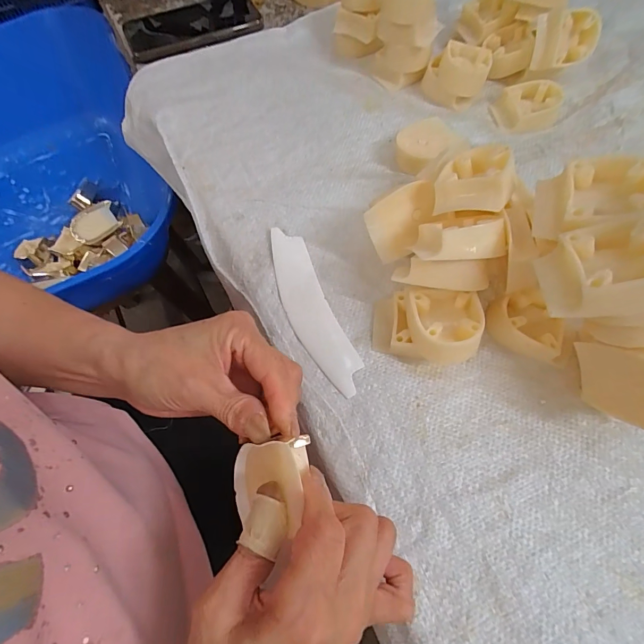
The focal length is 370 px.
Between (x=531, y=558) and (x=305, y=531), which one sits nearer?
(x=305, y=531)

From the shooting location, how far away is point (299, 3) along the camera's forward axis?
0.48 meters

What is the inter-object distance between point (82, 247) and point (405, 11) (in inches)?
21.31

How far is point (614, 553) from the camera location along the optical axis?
22.2cm

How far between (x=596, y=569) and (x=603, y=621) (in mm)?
25

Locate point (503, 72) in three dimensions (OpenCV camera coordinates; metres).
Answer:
(0.199, -0.273, 0.404)

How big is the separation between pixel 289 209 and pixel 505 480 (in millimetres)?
272

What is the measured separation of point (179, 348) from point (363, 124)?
306 mm

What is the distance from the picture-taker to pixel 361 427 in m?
0.26

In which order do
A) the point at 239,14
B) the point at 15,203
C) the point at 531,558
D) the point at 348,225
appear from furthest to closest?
the point at 15,203
the point at 239,14
the point at 348,225
the point at 531,558

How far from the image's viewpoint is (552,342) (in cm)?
26.1

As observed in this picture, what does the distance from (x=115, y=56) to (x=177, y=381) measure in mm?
750

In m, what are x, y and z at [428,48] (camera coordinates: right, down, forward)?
(0.108, -0.280, 0.377)

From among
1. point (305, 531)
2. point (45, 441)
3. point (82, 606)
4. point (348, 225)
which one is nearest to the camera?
point (305, 531)

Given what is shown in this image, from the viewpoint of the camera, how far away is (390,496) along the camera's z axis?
24.0 centimetres

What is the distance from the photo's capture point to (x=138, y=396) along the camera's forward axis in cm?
20.6

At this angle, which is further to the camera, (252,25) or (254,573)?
(252,25)

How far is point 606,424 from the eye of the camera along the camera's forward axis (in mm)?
253

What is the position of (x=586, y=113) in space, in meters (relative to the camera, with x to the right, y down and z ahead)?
(0.265, -0.209, 0.370)

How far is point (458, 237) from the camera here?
229mm

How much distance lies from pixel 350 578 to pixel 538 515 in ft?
0.46

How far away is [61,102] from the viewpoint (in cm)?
73.6

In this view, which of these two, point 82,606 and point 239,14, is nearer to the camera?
point 82,606
